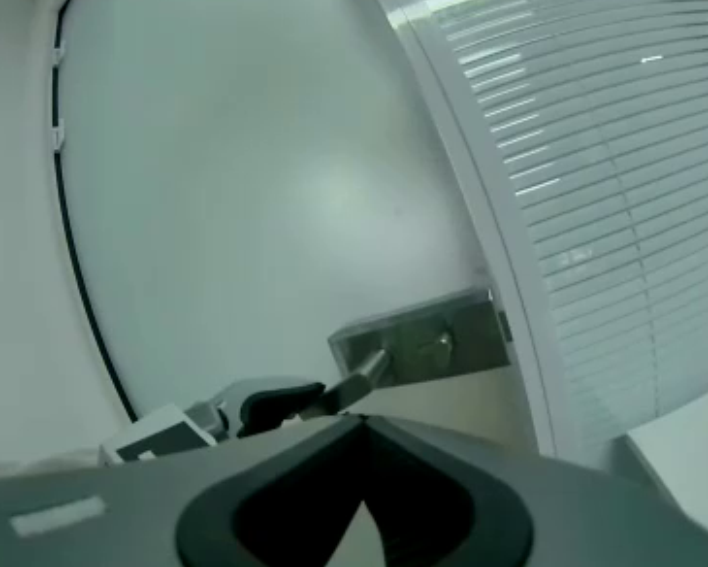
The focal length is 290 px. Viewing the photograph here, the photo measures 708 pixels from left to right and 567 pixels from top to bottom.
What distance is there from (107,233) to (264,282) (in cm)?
43.3

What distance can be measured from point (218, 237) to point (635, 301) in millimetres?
611

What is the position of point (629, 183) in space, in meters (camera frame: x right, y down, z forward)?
(0.341, -0.122, 0.268)

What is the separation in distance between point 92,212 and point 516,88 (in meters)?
0.851

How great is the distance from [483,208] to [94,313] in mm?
863

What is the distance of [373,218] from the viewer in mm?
374

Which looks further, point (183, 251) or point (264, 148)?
point (183, 251)

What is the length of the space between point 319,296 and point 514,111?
13.83 inches

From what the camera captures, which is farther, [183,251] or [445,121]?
[183,251]

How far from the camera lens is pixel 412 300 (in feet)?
1.238

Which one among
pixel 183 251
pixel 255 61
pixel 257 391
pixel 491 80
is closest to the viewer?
pixel 257 391

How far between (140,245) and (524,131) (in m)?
0.668

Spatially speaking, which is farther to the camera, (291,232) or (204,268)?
(204,268)

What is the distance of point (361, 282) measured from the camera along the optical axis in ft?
1.294

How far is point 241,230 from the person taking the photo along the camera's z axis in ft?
1.416

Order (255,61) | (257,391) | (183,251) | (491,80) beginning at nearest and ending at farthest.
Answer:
(257,391)
(491,80)
(255,61)
(183,251)

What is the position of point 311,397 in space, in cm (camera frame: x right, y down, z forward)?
(-4.1, 10.9, 27.0)

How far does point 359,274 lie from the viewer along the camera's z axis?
15.47 inches

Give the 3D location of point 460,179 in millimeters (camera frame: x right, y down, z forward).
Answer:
(123, -120, 315)

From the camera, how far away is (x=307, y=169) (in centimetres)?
38.6

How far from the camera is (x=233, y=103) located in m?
0.398

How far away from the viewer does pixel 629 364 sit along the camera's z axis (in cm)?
30.0

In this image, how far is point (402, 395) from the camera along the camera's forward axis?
16.00 inches
